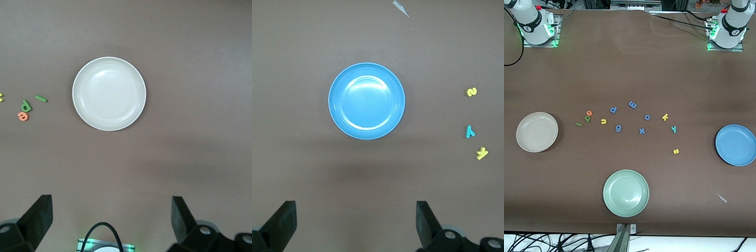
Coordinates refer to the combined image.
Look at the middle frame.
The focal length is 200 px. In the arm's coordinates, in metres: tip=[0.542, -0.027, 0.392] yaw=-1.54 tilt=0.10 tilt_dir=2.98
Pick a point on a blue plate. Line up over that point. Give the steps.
Blue plate: at (367, 101)
Spot straight below the gripper: (368, 124)
Gap right in the image: about -0.002 m
Gap up in the image: about 0.063 m
Image right, in the arm's axes = (cos(yaw), sin(yaw)) = (cos(-1.54), sin(-1.54)) = (0.031, -1.000)
Image up, in the arm's axes = (-sin(yaw), cos(yaw)) = (1.000, 0.031)
Move = gap right * image right + gap up * image up = -0.002 * (0.031, -1.000) + 0.063 * (1.000, 0.031) = (0.063, 0.004) m
New position = tip + move = (0.542, -0.027) + (0.063, 0.004) = (0.605, -0.023) m
Distance to move = sqrt(0.063^2 + 0.004^2) = 0.063 m
Lined up before moving (within 0.02 m)? 0.063 >= 0.02, so no
